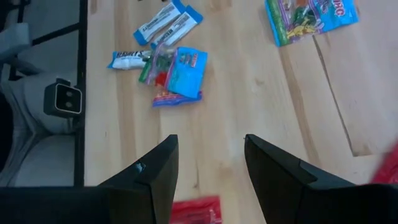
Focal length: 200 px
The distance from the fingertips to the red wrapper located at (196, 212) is 0.17 meters.
